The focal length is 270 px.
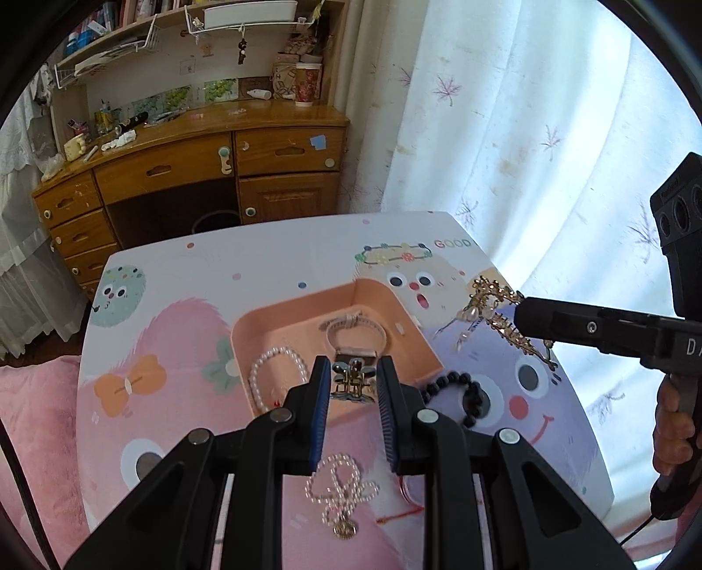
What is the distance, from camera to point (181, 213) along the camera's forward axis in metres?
1.01

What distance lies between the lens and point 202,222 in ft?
3.51

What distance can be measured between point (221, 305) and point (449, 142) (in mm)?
506

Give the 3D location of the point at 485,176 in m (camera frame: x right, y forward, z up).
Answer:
(0.238, 0.394, 0.212)

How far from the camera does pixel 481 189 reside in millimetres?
417

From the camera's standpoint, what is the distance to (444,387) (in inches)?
11.01

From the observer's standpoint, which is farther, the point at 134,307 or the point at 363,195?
the point at 363,195

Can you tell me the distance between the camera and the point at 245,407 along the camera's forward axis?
238 mm

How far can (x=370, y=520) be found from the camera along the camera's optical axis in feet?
0.60

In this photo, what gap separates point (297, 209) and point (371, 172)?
0.34 metres

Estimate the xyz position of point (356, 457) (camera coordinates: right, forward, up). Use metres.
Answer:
(0.006, 0.223, -0.151)

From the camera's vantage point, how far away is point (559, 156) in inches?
11.30

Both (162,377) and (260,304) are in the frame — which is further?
(260,304)

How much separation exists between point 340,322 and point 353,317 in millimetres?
16

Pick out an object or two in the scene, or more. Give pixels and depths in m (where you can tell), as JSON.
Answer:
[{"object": "pearl bracelet", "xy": [277, 366]}, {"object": "black bead bracelet", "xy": [461, 395]}, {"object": "gold pendant", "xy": [344, 528], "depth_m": 0.174}, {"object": "small gold hair clip", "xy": [352, 380], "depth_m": 0.129}, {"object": "cartoon-print cover", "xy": [184, 333], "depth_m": 0.275}, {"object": "pink bed", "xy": [35, 421]}]

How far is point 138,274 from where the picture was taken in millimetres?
315

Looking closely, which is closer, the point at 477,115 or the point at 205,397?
the point at 205,397

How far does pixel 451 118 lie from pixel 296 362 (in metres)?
0.51
